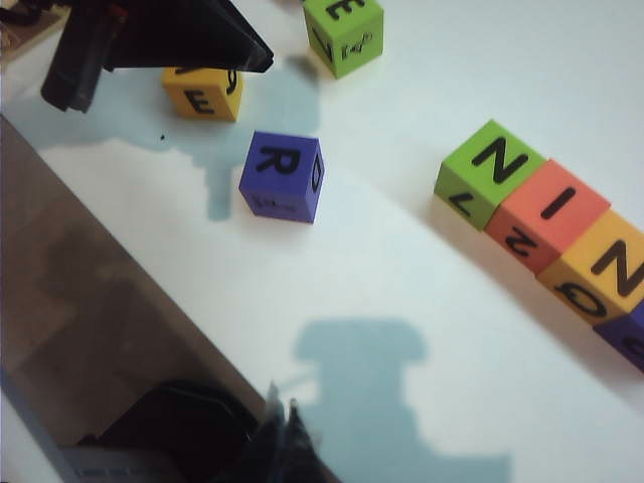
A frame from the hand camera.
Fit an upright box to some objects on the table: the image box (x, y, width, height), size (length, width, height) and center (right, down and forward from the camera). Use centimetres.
1. red letter block: [485, 160, 125, 114]; [5.4, 4.9, 5.0]; [15.6, -1.4, 32.7] cm
2. green letter block: [435, 120, 110, 110]; [5.5, 4.8, 5.0]; [12.1, -4.6, 34.3] cm
3. purple letter block: [239, 132, 85, 91]; [5.4, 5.3, 4.9]; [-2.7, -4.6, 36.1] cm

